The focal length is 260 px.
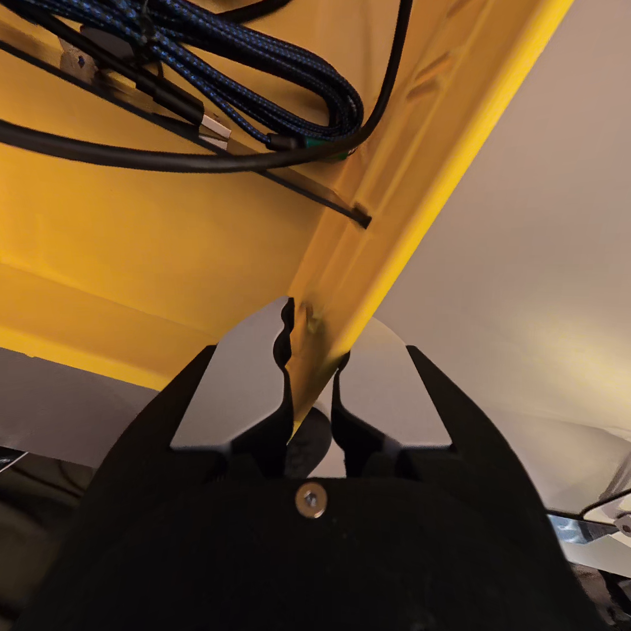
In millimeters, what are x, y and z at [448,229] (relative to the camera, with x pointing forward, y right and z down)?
(174, 87, -56)

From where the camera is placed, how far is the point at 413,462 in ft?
0.198

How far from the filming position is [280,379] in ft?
0.268

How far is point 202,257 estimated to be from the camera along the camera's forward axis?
0.580 feet

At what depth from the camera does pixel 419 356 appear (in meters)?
0.090

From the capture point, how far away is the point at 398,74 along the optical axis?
121 mm

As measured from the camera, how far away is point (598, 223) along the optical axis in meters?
0.173

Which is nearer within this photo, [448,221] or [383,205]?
[383,205]

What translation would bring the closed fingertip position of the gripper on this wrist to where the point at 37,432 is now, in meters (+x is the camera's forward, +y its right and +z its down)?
(0.117, -0.273, 0.123)

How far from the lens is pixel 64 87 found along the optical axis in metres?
0.134

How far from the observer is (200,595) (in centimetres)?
4.0

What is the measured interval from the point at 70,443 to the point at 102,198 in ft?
0.853

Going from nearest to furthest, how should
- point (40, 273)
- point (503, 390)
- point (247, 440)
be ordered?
point (247, 440) → point (40, 273) → point (503, 390)

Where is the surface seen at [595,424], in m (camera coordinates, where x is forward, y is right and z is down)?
(0.273, 0.289, 0.112)

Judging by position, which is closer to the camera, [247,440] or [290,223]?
[247,440]

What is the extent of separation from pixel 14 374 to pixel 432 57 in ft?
1.165

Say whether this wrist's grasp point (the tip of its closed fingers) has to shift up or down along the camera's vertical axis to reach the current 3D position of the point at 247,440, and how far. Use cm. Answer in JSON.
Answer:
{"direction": "down", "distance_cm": 3.8}

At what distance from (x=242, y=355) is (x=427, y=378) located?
61 millimetres

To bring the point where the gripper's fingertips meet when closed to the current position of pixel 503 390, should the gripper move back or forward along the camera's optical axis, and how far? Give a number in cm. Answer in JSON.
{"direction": "forward", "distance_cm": 10.2}

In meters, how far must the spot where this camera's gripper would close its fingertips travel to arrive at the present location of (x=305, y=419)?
0.138

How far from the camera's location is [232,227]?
16.7 centimetres

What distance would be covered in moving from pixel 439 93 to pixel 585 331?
238 mm

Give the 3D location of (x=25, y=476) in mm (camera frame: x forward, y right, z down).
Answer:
(312, -342, 190)

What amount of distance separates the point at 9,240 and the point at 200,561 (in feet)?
0.773

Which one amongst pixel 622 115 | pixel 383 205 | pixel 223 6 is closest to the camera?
pixel 383 205

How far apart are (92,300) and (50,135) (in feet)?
0.522

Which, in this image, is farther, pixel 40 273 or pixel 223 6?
pixel 40 273
